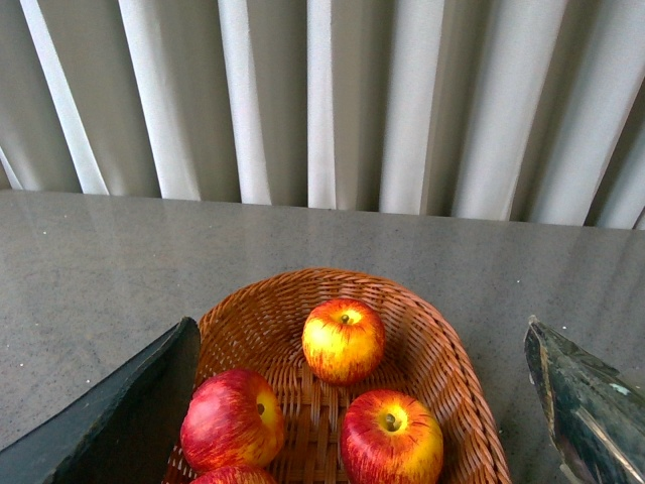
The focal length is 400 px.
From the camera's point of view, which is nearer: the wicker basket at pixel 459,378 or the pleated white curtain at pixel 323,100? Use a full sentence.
Of the wicker basket at pixel 459,378 and the pleated white curtain at pixel 323,100, the lower depth value goes to the wicker basket.

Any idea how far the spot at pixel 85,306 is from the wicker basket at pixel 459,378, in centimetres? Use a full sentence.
The direct distance between the spot at pixel 85,306 and the wicker basket at pixel 459,378 works out to 43.6 centimetres.

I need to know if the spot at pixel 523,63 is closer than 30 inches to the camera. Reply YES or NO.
YES.

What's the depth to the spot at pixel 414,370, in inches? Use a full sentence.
The distance from the camera to the spot at pixel 414,370 is 14.5 inches.

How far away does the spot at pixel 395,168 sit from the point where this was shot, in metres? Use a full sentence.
Measured from the camera, the spot at pixel 395,168 is 0.662 metres away.

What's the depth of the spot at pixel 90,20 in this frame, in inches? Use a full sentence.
Looking through the camera, the spot at pixel 90,20 is about 22.9 inches away.

